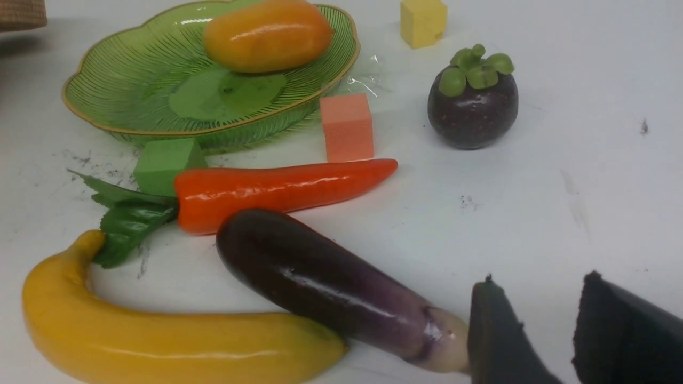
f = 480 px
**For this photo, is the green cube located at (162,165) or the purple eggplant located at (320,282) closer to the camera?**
the purple eggplant

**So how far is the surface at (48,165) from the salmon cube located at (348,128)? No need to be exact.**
0.25 m

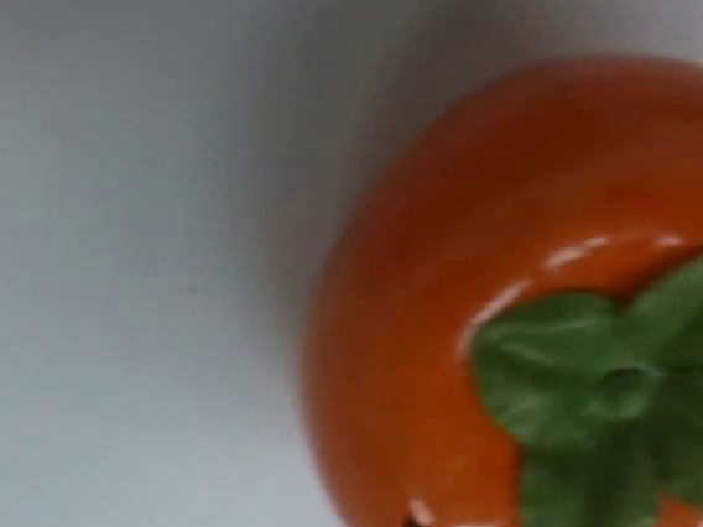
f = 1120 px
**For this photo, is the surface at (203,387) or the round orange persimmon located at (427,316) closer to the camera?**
the round orange persimmon located at (427,316)

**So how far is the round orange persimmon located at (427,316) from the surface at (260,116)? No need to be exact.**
0.06 m

